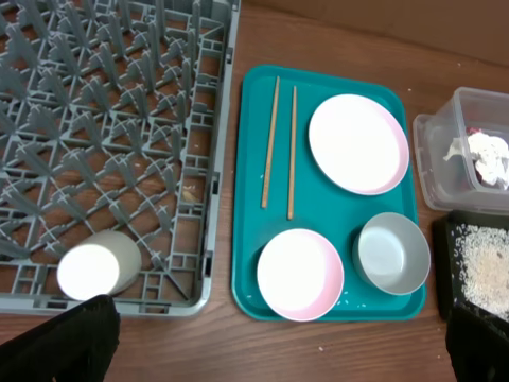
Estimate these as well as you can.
**Fingertips: closer than 20 centimeters to the pink bowl located at 300,271? (yes/no)**
no

